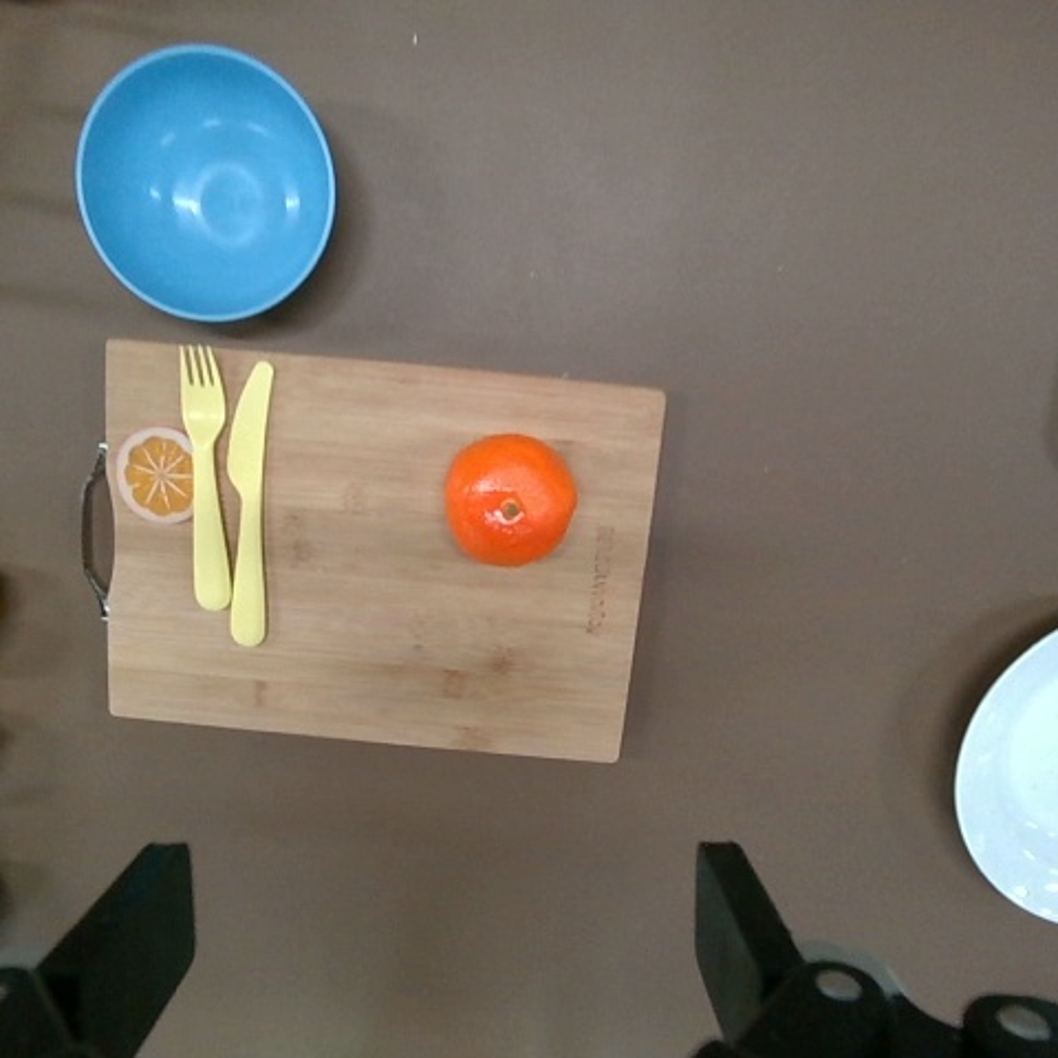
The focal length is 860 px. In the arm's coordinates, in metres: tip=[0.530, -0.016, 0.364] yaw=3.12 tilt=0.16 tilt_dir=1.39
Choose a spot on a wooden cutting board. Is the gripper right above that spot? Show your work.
Wooden cutting board: at (408, 644)
Spot straight below the gripper: (495, 514)
Gap right in the image: about -0.058 m
Gap up in the image: about -0.094 m
Image right, in the arm's axes = (cos(yaw), sin(yaw)) = (cos(3.12), sin(3.12)) = (-1.000, 0.022)
Image up, in the arm's axes = (-sin(yaw), cos(yaw)) = (-0.022, -1.000)
Move = gap right * image right + gap up * image up = -0.058 * (-1.000, 0.022) + (-0.094) * (-0.022, -1.000) = (0.060, 0.093) m
Target = tip + move = (0.530, -0.016) + (0.060, 0.093) = (0.590, 0.077) m
Length of the move = sqrt(0.060^2 + 0.093^2) = 0.111 m
Lined up (within 0.02 m)? 0.111 >= 0.02, so no
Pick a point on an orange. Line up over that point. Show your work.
Orange: at (510, 490)
Spot straight below the gripper: (495, 514)
Gap right in the image: about 0.008 m
Gap up in the image: about 0.012 m
Image right, in the arm's axes = (cos(yaw), sin(yaw)) = (cos(3.12), sin(3.12)) = (-1.000, 0.022)
Image up, in the arm's axes = (-sin(yaw), cos(yaw)) = (-0.022, -1.000)
Move = gap right * image right + gap up * image up = 0.008 * (-1.000, 0.022) + 0.012 * (-0.022, -1.000) = (-0.008, -0.012) m
Target = tip + move = (0.530, -0.016) + (-0.008, -0.012) = (0.522, -0.028) m
Length of the move = sqrt((-0.008)^2 + (-0.012)^2) = 0.014 m
Lined up already (within 0.02 m)? 0.014 < 0.02, so yes
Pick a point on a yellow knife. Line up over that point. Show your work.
Yellow knife: at (252, 417)
Spot straight below the gripper: (495, 514)
Gap right in the image: about -0.145 m
Gap up in the image: about 0.048 m
Image right, in the arm's axes = (cos(yaw), sin(yaw)) = (cos(3.12), sin(3.12)) = (-1.000, 0.022)
Image up, in the arm's axes = (-sin(yaw), cos(yaw)) = (-0.022, -1.000)
Move = gap right * image right + gap up * image up = -0.145 * (-1.000, 0.022) + 0.048 * (-0.022, -1.000) = (0.144, -0.051) m
Target = tip + move = (0.530, -0.016) + (0.144, -0.051) = (0.674, -0.067) m
Length of the move = sqrt(0.144^2 + (-0.051)^2) = 0.153 m
Lined up already (within 0.02 m)? 0.153 >= 0.02, so no
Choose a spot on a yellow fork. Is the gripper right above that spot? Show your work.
Yellow fork: at (201, 386)
Spot straight below the gripper: (495, 514)
Gap right in the image: about -0.173 m
Gap up in the image: about 0.066 m
Image right, in the arm's axes = (cos(yaw), sin(yaw)) = (cos(3.12), sin(3.12)) = (-1.000, 0.022)
Image up, in the arm's axes = (-sin(yaw), cos(yaw)) = (-0.022, -1.000)
Move = gap right * image right + gap up * image up = -0.173 * (-1.000, 0.022) + 0.066 * (-0.022, -1.000) = (0.172, -0.070) m
Target = tip + move = (0.530, -0.016) + (0.172, -0.070) = (0.702, -0.086) m
Length of the move = sqrt(0.172^2 + (-0.070)^2) = 0.186 m
Lined up (within 0.02 m)? 0.186 >= 0.02, so no
